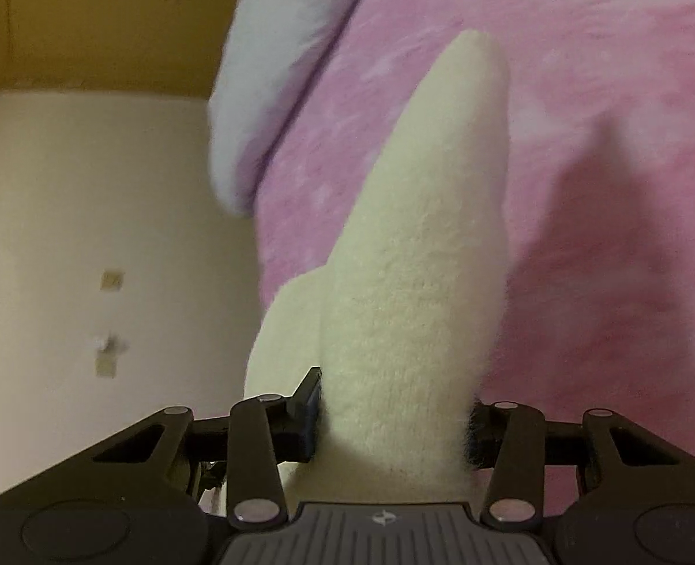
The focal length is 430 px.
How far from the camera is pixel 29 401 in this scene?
1.324m

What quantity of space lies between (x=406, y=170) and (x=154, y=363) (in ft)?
5.773

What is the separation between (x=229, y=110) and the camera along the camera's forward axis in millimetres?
996

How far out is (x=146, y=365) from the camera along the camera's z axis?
1618 mm

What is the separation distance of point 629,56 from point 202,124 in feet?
7.725

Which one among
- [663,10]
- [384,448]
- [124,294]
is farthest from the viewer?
[124,294]

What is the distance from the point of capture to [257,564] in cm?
4.6

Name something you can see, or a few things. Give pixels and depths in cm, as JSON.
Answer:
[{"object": "pink blanket", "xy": [649, 127], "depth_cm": 21.8}, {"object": "pillow", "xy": [274, 40], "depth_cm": 77.6}, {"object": "brown door", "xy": [101, 29], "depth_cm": 150.2}]

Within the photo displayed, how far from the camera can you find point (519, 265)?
13.19 inches

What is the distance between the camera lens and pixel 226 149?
3.435ft

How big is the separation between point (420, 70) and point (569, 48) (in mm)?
232

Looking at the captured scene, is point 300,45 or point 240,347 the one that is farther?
point 240,347

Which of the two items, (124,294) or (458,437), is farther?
(124,294)

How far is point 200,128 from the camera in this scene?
2.203 meters

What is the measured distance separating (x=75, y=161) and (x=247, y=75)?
142.8cm

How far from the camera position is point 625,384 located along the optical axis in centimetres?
23.9

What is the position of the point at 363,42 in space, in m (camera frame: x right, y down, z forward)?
(0.019, -0.395, 0.634)

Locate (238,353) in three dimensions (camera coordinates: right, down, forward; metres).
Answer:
(-0.478, 0.305, 1.821)
